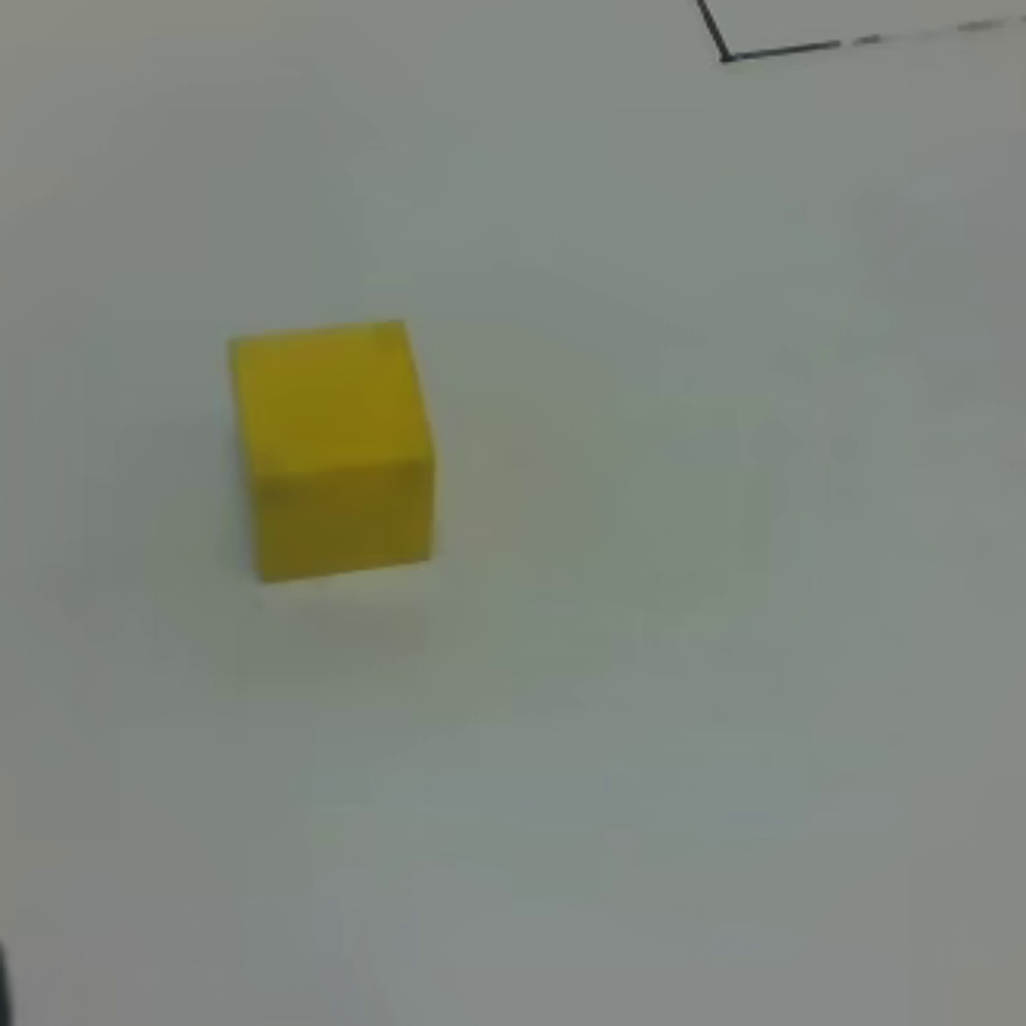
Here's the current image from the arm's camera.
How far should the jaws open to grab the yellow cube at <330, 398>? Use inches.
1.5in
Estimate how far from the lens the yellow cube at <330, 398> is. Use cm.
40.9cm
